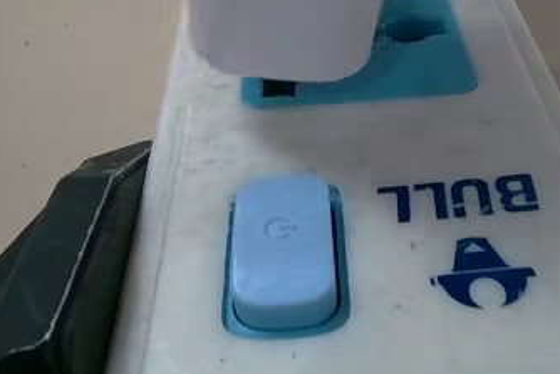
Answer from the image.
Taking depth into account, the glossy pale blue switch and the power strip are 2 cm apart.
